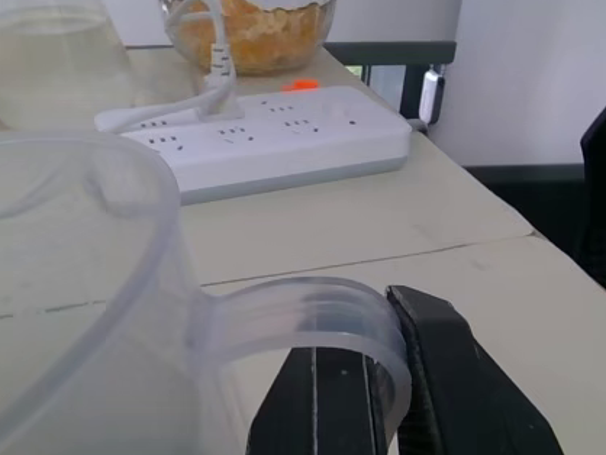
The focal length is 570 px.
Please report the distance between the lens and the white power strip at pixel 264,136. A rough figure will do. Reply in plain English.
Answer: About 0.36 meters from the camera.
What is the true 3D distance from the white power strip at pixel 264,136 to the point at 270,25? A rough figure will do. Reply in plain English.
Answer: approx 0.20 meters
Which is nearer to the camera, would you say: the point at 270,25 or the point at 210,99? Reply in plain English.
Answer: It looks like the point at 210,99 is nearer.
